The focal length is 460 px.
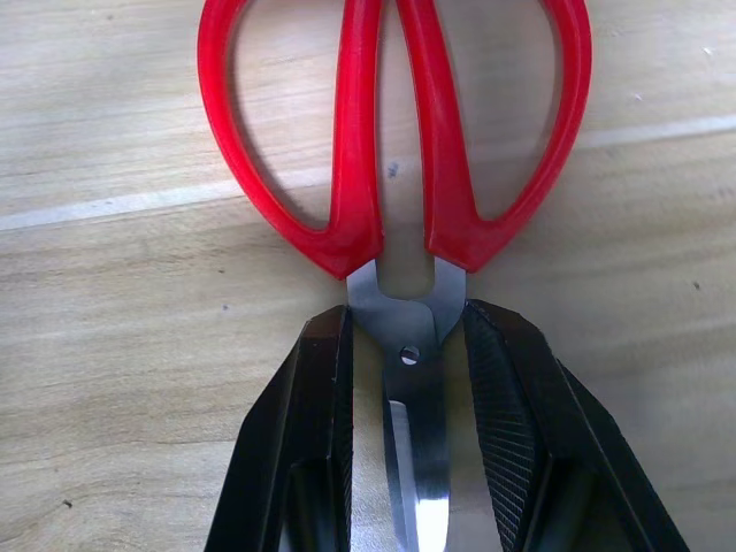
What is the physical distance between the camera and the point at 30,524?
101 mm

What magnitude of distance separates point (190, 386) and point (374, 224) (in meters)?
0.057

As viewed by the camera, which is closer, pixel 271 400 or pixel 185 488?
pixel 271 400

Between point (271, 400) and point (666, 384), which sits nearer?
point (271, 400)

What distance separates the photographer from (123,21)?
4.45 inches

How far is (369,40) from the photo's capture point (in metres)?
0.098

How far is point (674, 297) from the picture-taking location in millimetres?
104

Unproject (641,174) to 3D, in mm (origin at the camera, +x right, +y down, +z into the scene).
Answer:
(66, -25, 107)

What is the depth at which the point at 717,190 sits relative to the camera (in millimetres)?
106

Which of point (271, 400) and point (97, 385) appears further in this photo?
point (97, 385)

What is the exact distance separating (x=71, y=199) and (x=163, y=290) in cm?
3.2

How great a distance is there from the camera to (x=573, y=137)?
0.339ft

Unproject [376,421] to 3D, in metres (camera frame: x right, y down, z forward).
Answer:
(0.002, 0.032, 0.101)

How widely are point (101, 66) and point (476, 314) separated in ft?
0.360

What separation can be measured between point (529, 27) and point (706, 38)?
0.044 meters

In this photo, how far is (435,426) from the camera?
0.313 ft

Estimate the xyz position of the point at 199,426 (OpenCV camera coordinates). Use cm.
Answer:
(-3.9, 3.4, 10.4)

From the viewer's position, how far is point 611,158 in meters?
0.108

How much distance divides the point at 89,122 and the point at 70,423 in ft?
0.239

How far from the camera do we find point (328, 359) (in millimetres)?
81

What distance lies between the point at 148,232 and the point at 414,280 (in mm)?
65
